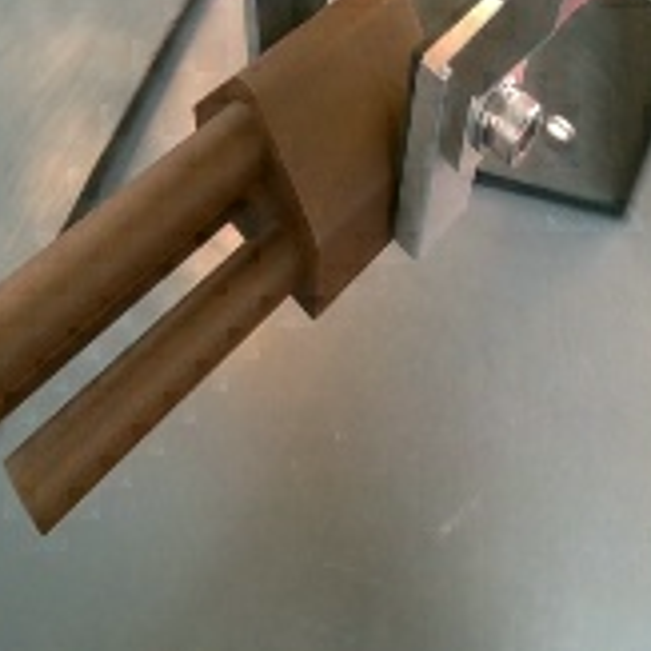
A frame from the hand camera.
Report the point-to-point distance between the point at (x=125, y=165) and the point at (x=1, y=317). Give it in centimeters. I'd say 20.3 centimeters.
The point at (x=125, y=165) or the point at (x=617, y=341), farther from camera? The point at (x=125, y=165) is more distant.
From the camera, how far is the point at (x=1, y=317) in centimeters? 9.6 centimeters or so.
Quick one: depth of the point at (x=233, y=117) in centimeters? Estimated at 11.6 centimeters.
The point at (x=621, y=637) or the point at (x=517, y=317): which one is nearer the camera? The closer one is the point at (x=621, y=637).
